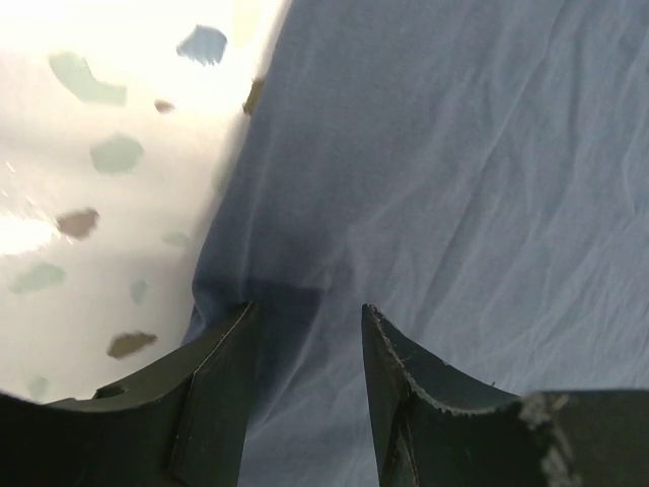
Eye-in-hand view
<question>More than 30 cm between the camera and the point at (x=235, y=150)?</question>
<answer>No.</answer>
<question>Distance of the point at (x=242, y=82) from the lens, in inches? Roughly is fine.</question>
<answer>5 in.</answer>
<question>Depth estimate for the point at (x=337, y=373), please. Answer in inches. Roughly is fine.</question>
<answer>7 in.</answer>
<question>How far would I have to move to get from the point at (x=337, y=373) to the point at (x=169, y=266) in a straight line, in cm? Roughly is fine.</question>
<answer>9 cm.</answer>
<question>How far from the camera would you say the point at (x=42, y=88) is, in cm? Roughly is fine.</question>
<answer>10 cm.</answer>
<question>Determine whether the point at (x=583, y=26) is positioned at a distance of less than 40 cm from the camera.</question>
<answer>Yes.</answer>
